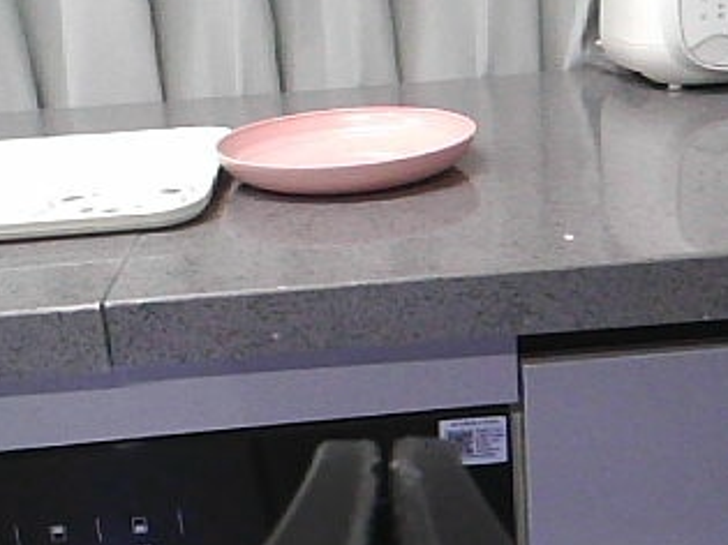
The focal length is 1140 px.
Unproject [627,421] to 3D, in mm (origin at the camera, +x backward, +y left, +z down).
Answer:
(-666, -153, 87)

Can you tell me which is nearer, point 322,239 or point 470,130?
point 322,239

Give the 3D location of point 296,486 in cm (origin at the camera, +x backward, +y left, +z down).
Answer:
(-67.9, 4.0, 12.6)

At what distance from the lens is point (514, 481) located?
68.2 centimetres

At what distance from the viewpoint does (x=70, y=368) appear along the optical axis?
63.0 centimetres

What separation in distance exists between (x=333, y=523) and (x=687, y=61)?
39.25 inches

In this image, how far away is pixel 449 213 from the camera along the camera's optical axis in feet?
2.415

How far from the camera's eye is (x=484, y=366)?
65.5 centimetres

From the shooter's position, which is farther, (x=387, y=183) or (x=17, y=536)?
(x=387, y=183)

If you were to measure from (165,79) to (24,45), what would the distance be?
0.148 metres

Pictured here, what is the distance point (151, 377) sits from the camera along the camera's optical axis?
25.51 inches

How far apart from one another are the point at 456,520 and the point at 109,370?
0.554 metres

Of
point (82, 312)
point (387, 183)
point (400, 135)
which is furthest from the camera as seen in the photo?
point (400, 135)

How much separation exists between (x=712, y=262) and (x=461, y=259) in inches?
5.41

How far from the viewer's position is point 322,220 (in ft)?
2.423

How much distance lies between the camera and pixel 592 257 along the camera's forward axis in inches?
24.94

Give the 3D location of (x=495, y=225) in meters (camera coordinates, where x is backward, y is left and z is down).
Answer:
(-0.702, -0.081, -0.029)

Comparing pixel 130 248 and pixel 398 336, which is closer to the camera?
pixel 398 336

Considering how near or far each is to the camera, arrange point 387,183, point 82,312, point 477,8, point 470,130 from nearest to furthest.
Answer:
point 82,312 → point 387,183 → point 470,130 → point 477,8

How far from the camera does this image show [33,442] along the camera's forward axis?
661 mm

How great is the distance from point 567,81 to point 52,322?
0.687m

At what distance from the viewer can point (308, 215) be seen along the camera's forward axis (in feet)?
2.466
